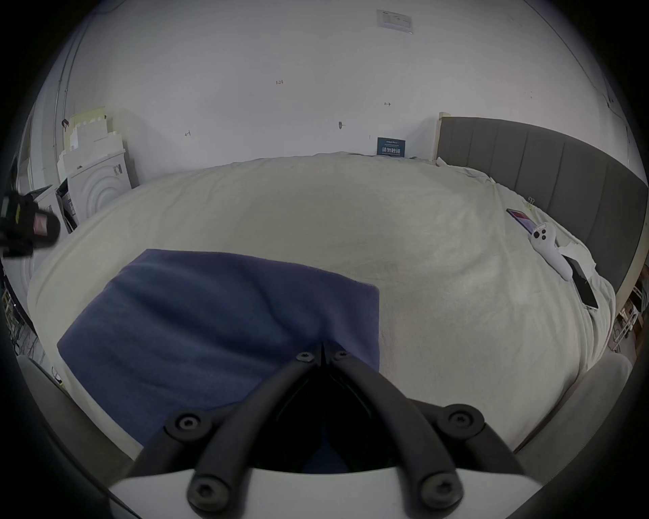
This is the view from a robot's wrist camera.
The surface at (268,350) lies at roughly 11.2 cm from the camera.
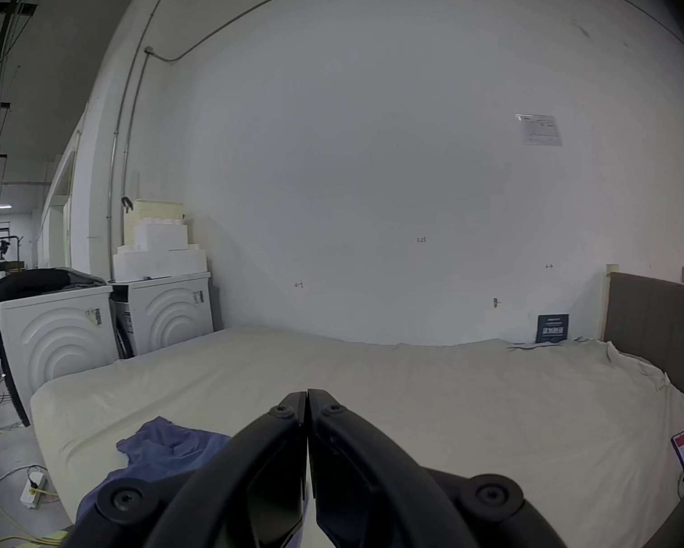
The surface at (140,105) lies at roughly 149.2 cm from the camera.
